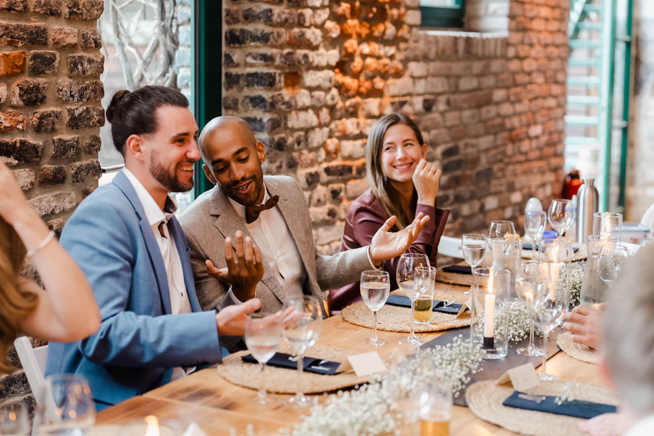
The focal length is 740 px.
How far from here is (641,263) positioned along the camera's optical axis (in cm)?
98

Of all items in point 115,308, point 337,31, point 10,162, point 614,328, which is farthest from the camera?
point 337,31

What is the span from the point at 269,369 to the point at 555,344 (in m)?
0.80

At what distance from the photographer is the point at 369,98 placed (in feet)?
14.0

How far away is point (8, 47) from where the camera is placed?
2346 mm

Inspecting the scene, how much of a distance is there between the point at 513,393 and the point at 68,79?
182 cm

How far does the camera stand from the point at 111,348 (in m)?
1.83

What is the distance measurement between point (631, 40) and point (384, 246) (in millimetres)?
6375

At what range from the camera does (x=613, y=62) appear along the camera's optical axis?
25.5ft

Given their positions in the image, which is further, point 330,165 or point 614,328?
point 330,165

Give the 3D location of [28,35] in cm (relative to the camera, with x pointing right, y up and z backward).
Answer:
(-96, 59, -239)

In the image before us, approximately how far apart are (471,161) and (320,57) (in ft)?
5.89

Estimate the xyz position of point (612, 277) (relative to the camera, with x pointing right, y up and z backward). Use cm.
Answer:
(83, -17, -215)

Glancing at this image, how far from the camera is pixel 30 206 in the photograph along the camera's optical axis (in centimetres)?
246

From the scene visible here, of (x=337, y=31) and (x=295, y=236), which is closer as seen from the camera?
(x=295, y=236)

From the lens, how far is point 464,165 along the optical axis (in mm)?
5184

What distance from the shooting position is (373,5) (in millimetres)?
4207

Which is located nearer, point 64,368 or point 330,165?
point 64,368

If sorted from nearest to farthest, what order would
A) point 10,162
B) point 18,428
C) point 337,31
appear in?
point 18,428 < point 10,162 < point 337,31

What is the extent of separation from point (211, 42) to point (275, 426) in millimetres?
2475

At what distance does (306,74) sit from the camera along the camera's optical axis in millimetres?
3805

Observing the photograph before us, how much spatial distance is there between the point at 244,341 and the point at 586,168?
214 inches

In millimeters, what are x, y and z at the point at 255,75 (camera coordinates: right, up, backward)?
(-348, 693, -3594)
